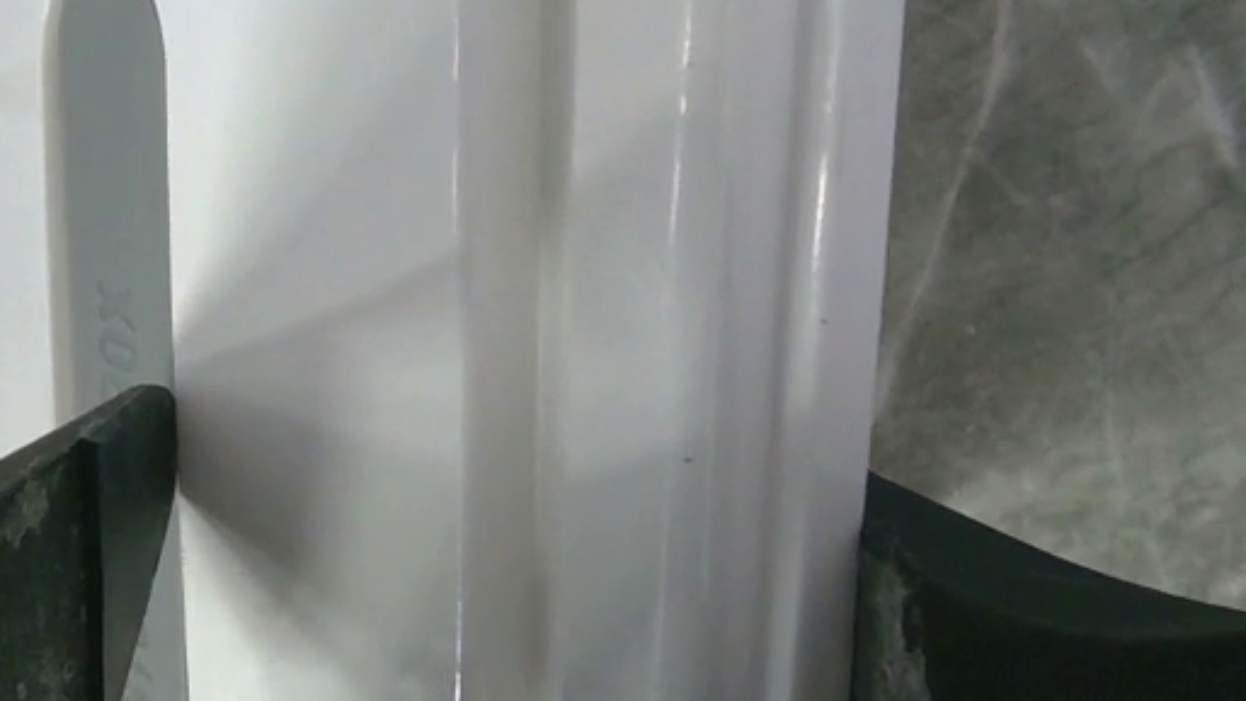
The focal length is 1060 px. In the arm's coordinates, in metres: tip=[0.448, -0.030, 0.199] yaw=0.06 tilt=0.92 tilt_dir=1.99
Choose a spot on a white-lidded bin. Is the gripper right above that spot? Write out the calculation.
White-lidded bin: at (389, 1)
Going straight down, the gripper lands at: (441, 418)
Offset right in the image ≈ 0.006 m (as if seen from straight overhead; perspective puts the point's pixel left of the landing spot)
Offset up in the image ≈ 0.052 m
Image right, in the arm's axes = (cos(yaw), sin(yaw)) = (cos(0.06), sin(0.06)) = (0.998, 0.060)
Image up, in the arm's axes = (-sin(yaw), cos(yaw)) = (-0.060, 0.998)
Move = offset right × image right + offset up × image up = 0.006 × (0.998, 0.060) + 0.052 × (-0.060, 0.998) = (0.003, 0.052) m
Goal = tip + move = (0.448, -0.030) + (0.003, 0.052) = (0.451, 0.022) m
Length of the move = √(0.003² + 0.052²) = 0.052 m
Lined up (within 0.02 m)? 0.052 ≥ 0.02, so no
